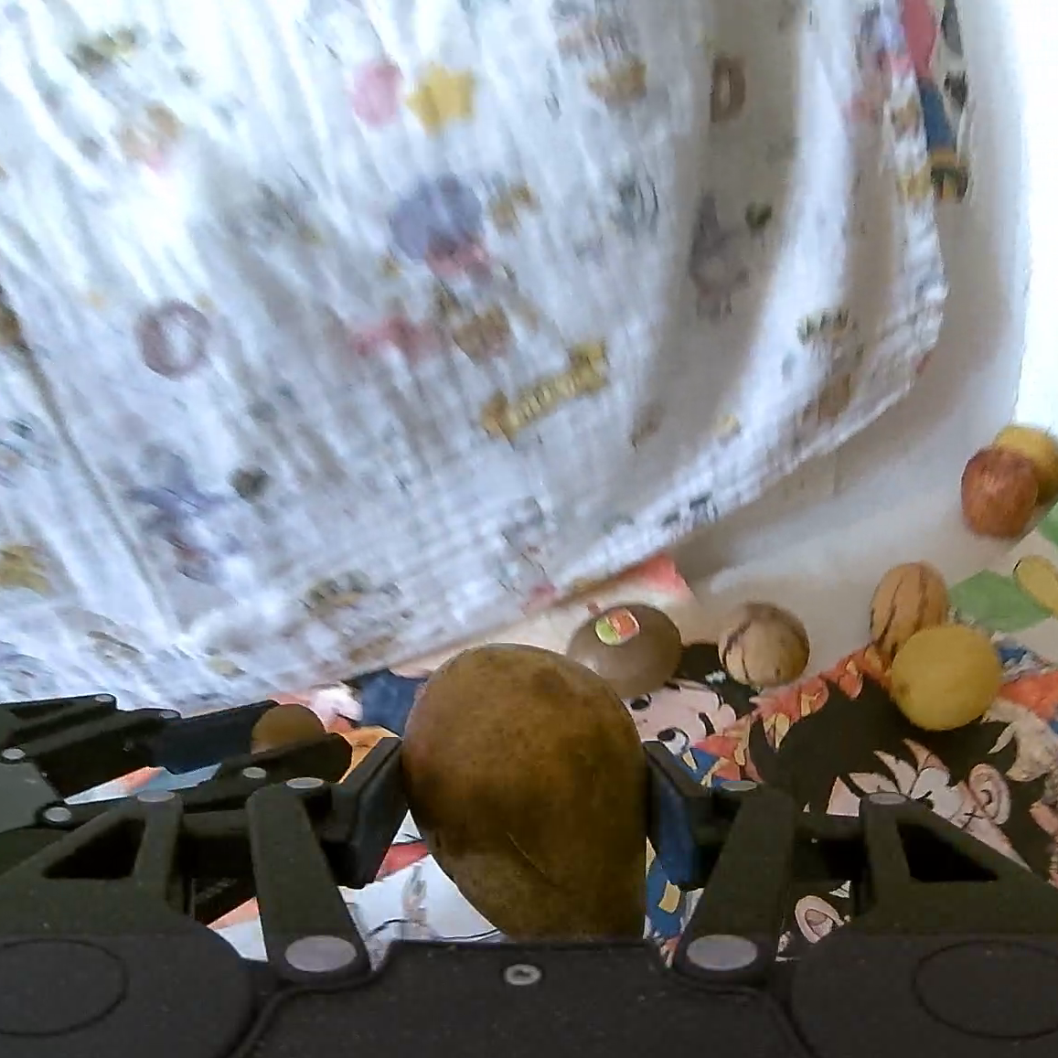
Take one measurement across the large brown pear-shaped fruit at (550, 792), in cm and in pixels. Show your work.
True size ≈ 4.4 cm
Edge pixels: (408, 792), (646, 792)
Apparent size = 646 - 408 = 238 px
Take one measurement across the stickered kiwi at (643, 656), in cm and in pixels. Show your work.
True size ≈ 5.4 cm
Edge pixels: (594, 617), (672, 679)
Apparent size = √((672 - 594)² + (679 - 617)²) = 100 px
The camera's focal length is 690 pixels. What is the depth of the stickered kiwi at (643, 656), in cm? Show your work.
Depth = focal length × true size / apparent size = 690 × 5.4 / 100 = 37.3 cm
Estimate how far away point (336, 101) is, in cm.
22.1
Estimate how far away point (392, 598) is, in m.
0.357
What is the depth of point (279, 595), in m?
0.335
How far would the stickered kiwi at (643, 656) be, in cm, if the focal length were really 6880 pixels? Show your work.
Depth = focal length × true size / apparent size = 6880 × 5.4 / 100 = 371.5 cm
